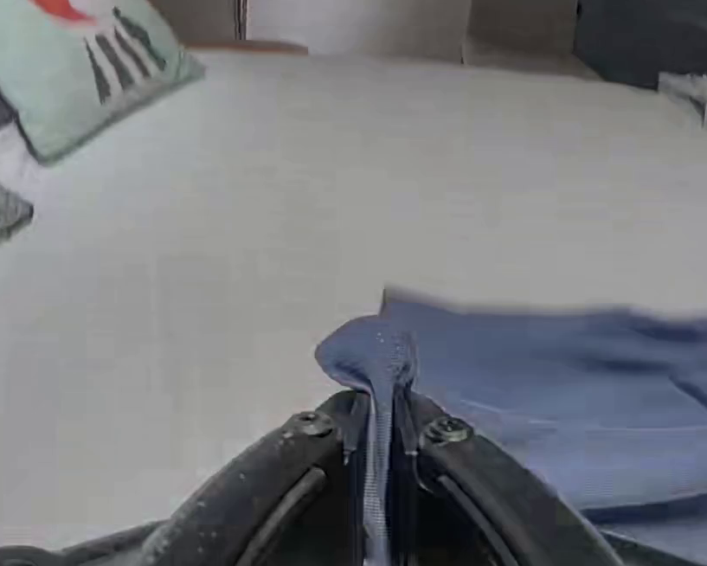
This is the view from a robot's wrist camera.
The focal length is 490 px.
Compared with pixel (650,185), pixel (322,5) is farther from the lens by 1.690 metres.
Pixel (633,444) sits 0.252 metres from the camera.
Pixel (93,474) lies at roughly 0.259 metres from the camera.
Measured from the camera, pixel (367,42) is 2.354 metres away.
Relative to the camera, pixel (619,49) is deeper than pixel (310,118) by 1.518 metres.
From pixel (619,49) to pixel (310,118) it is 2.373 metres.
